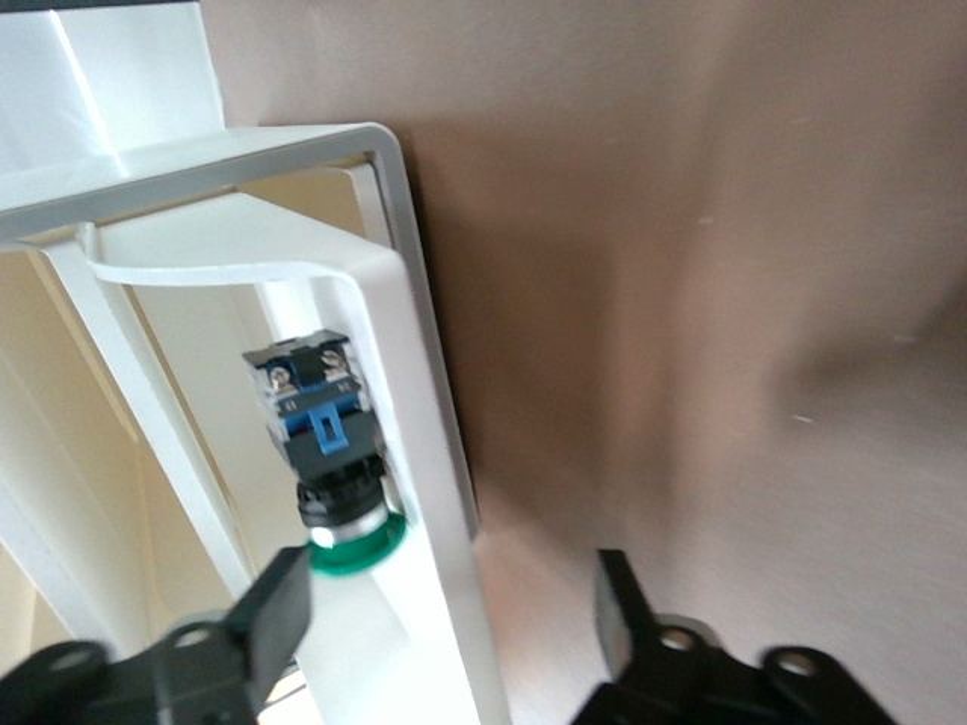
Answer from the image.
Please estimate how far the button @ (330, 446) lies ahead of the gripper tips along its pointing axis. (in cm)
2.4
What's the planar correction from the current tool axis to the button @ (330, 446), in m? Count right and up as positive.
-0.040, 0.036
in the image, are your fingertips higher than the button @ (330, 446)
no
